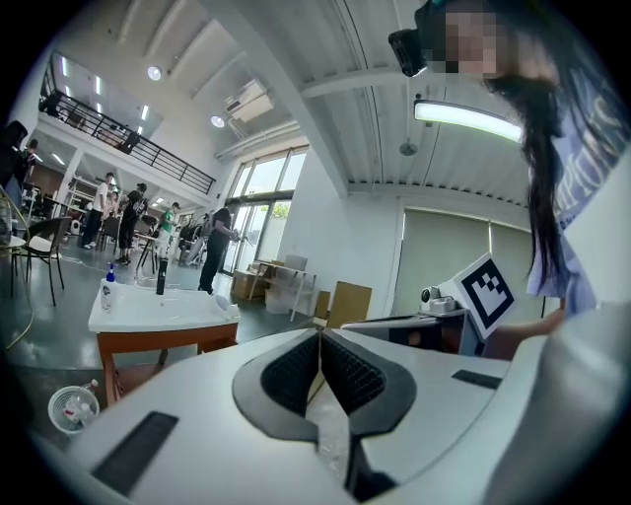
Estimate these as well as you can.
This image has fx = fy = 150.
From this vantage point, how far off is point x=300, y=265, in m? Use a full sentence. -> The z-distance from the camera to point x=300, y=265 is 2.501 metres.
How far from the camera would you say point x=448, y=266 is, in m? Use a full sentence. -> The distance between the lens and point x=448, y=266 is 2.086 metres.
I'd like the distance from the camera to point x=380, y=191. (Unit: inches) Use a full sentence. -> The estimated depth of point x=380, y=191 from the camera is 100.0 inches.
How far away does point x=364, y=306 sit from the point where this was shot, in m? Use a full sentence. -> From the lens, point x=364, y=306 is about 2.336 metres away.
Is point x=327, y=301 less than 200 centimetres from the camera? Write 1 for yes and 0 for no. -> 0
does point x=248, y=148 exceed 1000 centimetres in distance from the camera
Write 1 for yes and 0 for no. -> 0
